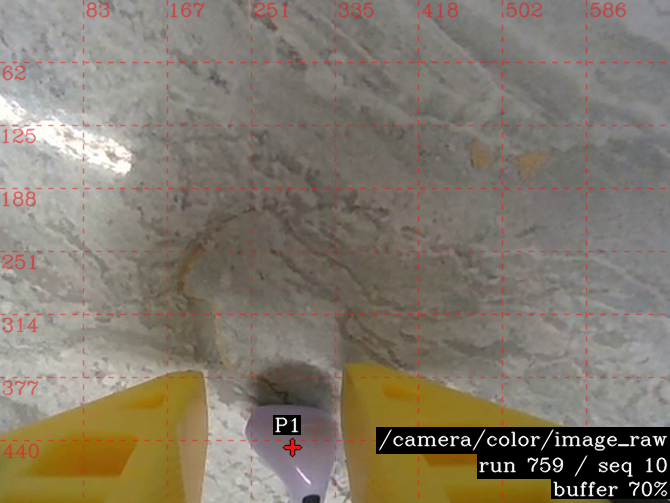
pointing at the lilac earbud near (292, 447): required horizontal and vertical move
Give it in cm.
0.3 cm right / 1.1 cm down
